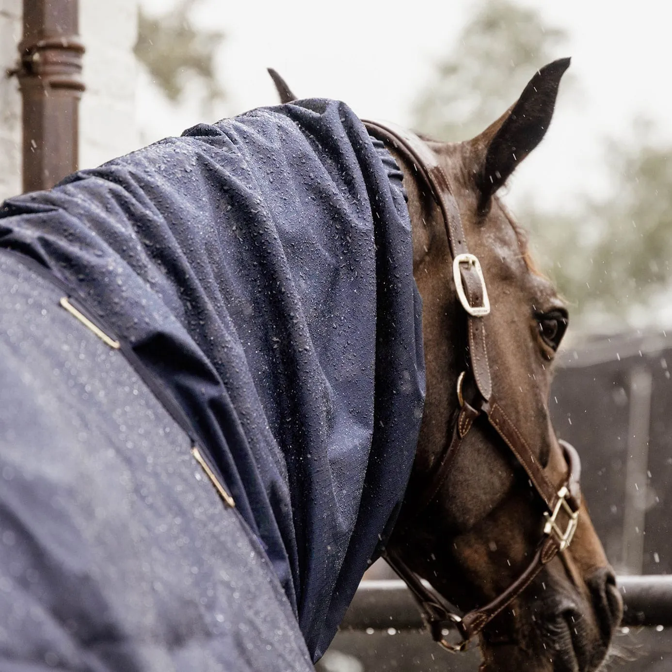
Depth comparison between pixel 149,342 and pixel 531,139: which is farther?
pixel 531,139

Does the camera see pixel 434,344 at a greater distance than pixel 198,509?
yes

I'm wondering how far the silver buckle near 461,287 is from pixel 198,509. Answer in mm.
417 mm

